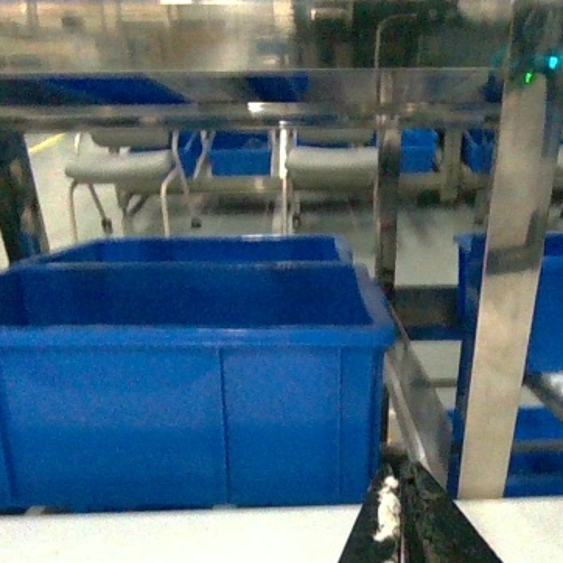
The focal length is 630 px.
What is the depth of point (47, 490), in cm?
54.7
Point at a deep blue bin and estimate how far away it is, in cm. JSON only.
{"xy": [126, 386], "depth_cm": 51.8}
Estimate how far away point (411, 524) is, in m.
0.091
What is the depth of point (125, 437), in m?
0.534
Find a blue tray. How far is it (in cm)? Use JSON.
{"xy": [260, 248], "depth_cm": 112.7}
